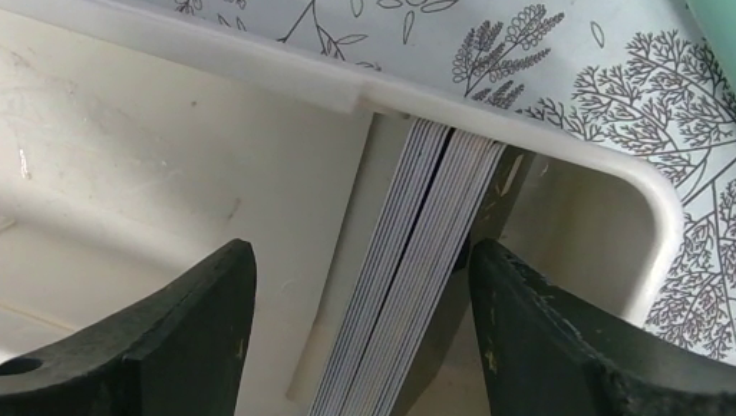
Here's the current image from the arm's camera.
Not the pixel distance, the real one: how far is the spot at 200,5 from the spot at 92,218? approx 79 mm
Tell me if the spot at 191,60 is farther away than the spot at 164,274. no
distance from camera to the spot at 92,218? Roughly 205 mm.
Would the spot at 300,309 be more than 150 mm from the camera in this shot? yes
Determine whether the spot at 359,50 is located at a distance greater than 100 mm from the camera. yes
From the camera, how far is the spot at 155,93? The camera is 188 mm from the spot at 155,93.
